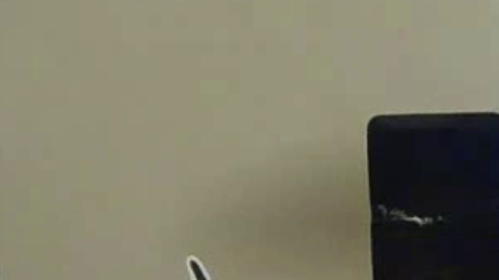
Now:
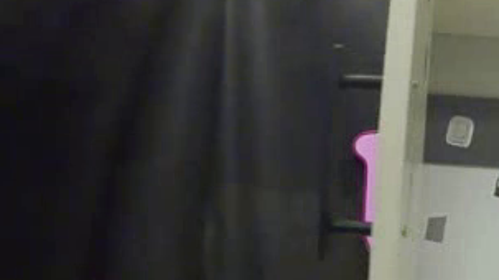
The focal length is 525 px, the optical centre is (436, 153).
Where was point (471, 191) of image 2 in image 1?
hidden
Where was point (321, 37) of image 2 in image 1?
out of view
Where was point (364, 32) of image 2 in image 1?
out of view
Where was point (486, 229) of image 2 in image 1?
hidden
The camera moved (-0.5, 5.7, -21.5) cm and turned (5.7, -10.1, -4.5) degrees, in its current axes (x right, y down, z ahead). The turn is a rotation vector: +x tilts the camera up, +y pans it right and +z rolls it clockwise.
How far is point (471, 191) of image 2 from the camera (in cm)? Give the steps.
Same point in image 1: hidden, so can't triangulate
Estimated depth: about 73.8 cm
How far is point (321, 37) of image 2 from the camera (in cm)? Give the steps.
Same point in image 1: out of view, so can't triangulate
Estimated depth: about 92.0 cm
